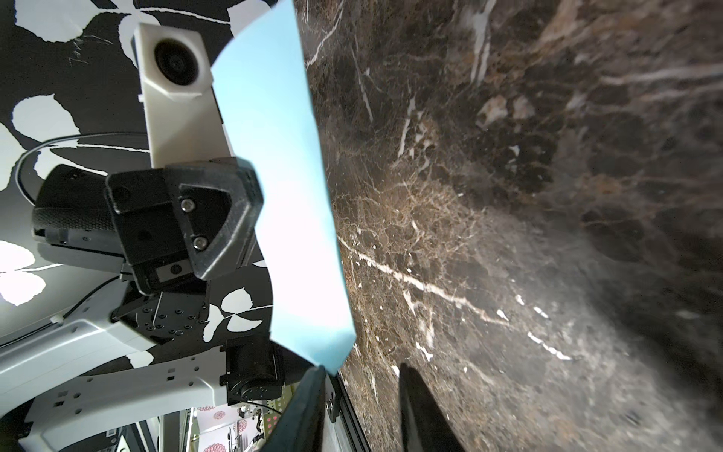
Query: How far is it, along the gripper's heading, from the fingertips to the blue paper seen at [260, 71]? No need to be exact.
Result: 3 cm
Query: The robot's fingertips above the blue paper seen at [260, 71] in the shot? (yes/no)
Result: no
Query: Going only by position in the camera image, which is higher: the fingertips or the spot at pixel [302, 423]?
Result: the fingertips
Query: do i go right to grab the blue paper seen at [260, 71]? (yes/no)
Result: no
